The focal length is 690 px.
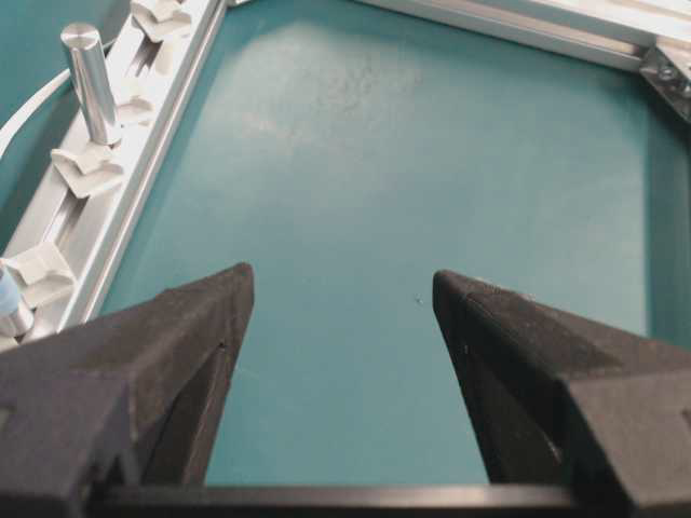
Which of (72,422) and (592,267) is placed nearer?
(72,422)

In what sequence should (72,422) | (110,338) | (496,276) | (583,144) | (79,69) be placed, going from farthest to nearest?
1. (583,144)
2. (496,276)
3. (79,69)
4. (110,338)
5. (72,422)

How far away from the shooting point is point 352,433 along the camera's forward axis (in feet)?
0.827

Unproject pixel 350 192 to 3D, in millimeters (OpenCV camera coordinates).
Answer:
(7, -27, 300)

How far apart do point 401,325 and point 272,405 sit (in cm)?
6.0

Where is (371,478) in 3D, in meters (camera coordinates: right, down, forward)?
(0.014, 0.080, 0.245)

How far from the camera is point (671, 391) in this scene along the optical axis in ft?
0.295

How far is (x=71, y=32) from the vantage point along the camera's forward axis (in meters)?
0.216

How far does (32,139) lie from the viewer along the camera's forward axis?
11.37 inches

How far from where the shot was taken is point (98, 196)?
0.247 meters

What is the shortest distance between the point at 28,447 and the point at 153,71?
0.718ft

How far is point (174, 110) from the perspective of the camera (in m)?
0.291

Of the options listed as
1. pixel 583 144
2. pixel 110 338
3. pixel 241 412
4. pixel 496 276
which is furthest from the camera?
pixel 583 144

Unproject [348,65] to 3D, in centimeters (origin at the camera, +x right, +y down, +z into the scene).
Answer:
(0.7, -9.2, 33.4)

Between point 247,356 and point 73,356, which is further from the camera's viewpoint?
point 247,356

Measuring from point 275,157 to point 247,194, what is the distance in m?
0.023

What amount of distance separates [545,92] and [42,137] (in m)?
0.238

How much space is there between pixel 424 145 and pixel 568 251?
8.0 centimetres

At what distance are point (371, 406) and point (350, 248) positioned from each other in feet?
0.220

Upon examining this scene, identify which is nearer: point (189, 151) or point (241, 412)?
point (241, 412)

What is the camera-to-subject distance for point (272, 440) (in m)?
0.247

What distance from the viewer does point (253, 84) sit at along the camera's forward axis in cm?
32.0

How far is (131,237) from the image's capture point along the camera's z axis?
0.276 m
